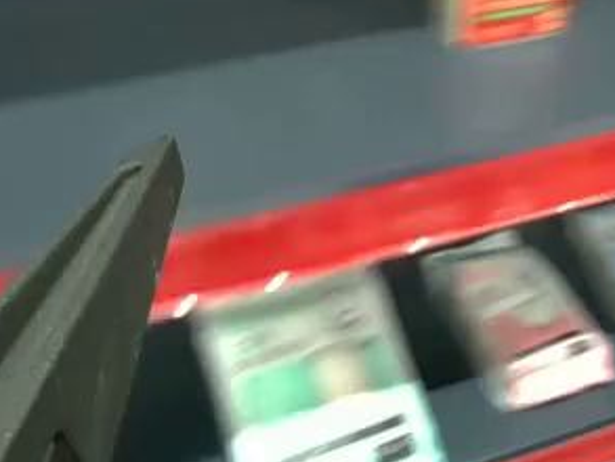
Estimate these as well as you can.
[INFO] the spot at [338, 95] rearward offset from the spot at [236, 259]: 0.06 m.
[INFO] the spot at [338, 95]–the spot at [509, 36] distance: 0.12 m.
[INFO] measured distance the spot at [464, 286] to the spot at [143, 36]: 0.46 m.
[INFO] the spot at [597, 316] distance to camera: 0.77 m.
[INFO] the spot at [198, 431] → the spot at [597, 316] length: 0.46 m.
[INFO] distance from camera to the spot at [509, 36]: 0.44 m.
